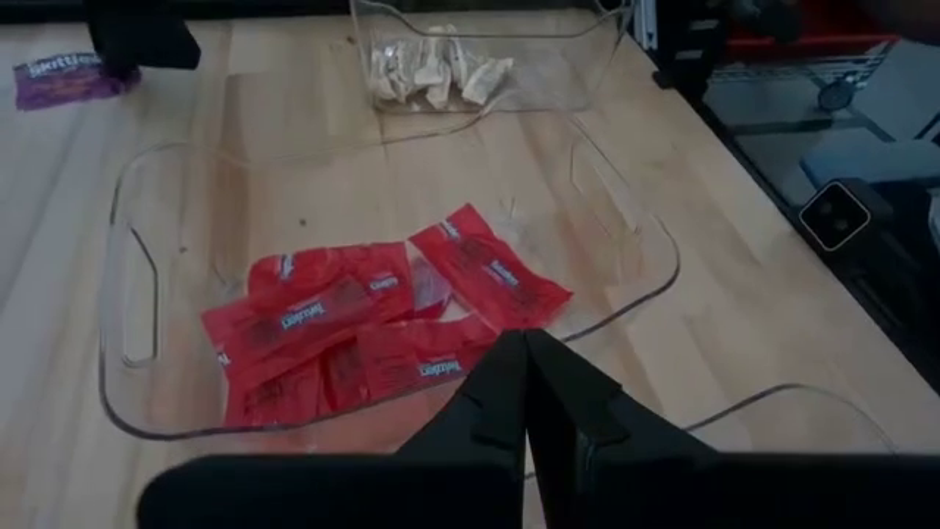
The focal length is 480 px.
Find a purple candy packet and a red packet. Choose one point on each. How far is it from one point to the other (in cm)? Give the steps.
Purple candy packet: pixel (60, 80), depth ~ 42.4 cm
Red packet: pixel (517, 300), depth ~ 32.2 cm
Gap in the image plane ~ 44.5 cm
Depth gap = 42.4 - 32.2 = 10.2 cm
Distance = sqrt(gap in the image plane**2 + depth gap**2) = sqrt(44.5**2 + 10.2**2) = 45.7 cm
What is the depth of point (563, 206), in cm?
39.7
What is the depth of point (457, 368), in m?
0.282
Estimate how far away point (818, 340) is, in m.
0.337
